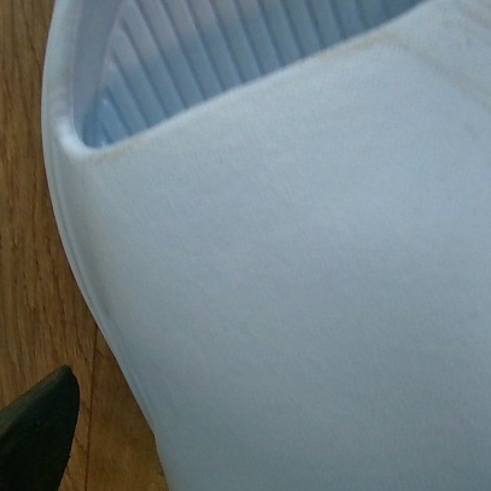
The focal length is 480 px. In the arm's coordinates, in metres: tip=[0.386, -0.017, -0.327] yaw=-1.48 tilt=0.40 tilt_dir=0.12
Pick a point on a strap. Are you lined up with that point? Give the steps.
Strap: pixel (348, 325)
Where the gripper would land: (267, 383)
Gap right in the picture: about 0.007 m
Gap up in the picture: about 0.019 m
Picture right, in the arm's axes = (cos(yaw), sin(yaw)) = (cos(-1.48), sin(-1.48)) = (0.091, -0.996)
Picture up, in the arm's axes = (-sin(yaw), cos(yaw)) = (0.996, 0.091)
Move = gap right * picture right + gap up * picture up = 0.007 * (0.091, -0.996) + 0.019 * (0.996, 0.091) = (0.020, -0.005) m
Target = tip + move = (0.386, -0.017) + (0.020, -0.005) = (0.406, -0.022) m
Length of the move = sqrt(0.020^2 + (-0.005)^2) = 0.021 m
Lined up (within 0.02 m)? 0.021 >= 0.02, so no
